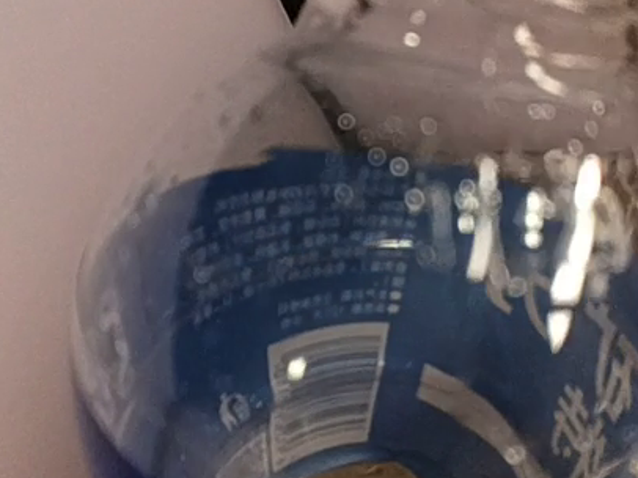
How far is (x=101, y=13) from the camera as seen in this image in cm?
57.1

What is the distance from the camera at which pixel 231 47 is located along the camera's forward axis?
0.752 metres

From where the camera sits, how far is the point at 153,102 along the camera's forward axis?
0.643 meters

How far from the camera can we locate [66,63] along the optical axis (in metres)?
0.541

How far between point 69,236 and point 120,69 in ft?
0.681

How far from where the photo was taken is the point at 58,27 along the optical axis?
526mm

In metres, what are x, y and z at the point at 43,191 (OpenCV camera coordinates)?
(-0.296, -0.048, 0.526)

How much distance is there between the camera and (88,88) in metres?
0.568

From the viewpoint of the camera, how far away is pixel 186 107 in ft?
2.262

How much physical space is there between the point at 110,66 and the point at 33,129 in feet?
0.425

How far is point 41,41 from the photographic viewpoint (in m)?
0.512

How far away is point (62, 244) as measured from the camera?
548 millimetres

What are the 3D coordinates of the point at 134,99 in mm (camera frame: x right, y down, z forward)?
(-228, -168, 621)

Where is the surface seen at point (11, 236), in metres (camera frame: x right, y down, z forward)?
(-0.317, 0.001, 0.497)

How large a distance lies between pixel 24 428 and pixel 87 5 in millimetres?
478
